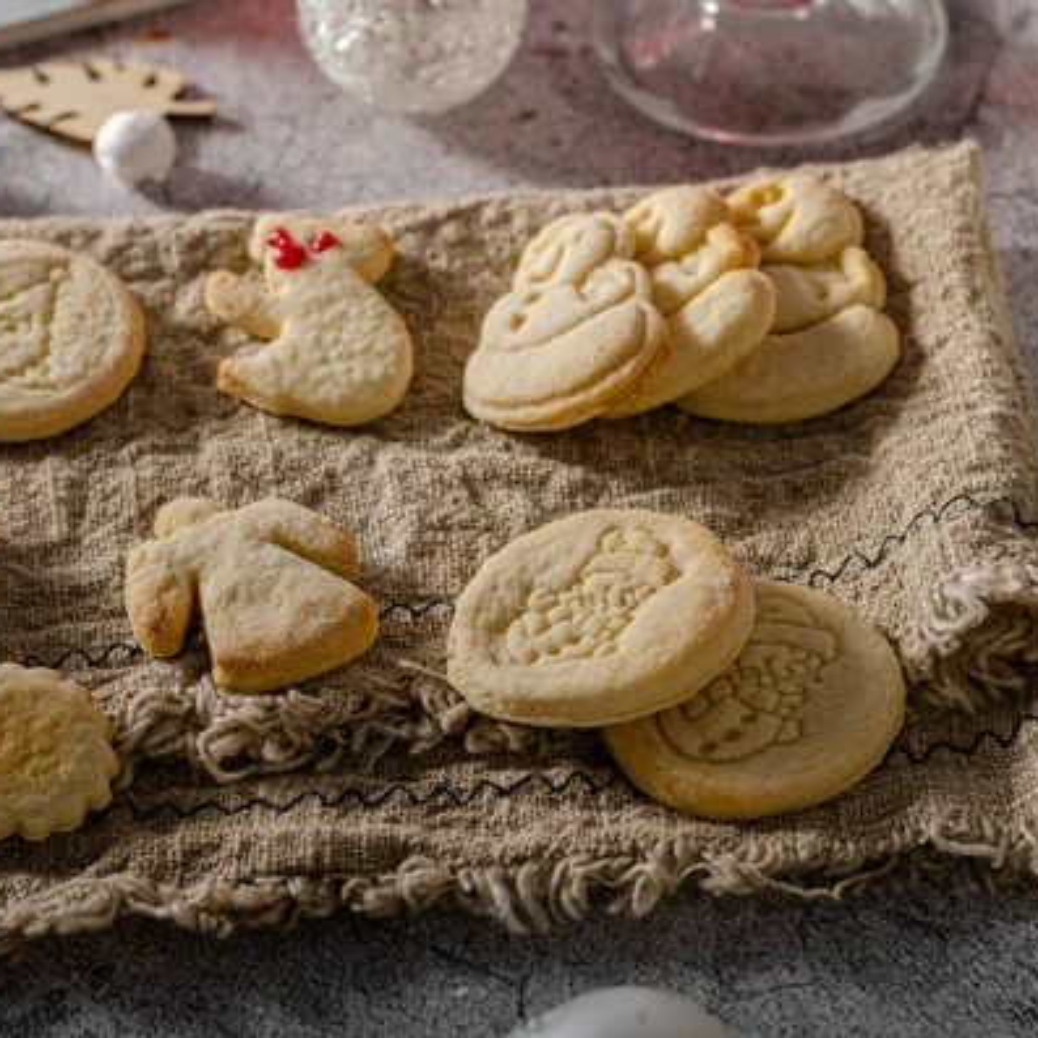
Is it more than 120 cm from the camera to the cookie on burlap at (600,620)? no
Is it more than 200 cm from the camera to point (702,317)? no
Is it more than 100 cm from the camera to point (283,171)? no
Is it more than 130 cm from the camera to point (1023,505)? no
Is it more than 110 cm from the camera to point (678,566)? no
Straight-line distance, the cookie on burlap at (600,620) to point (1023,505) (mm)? 101
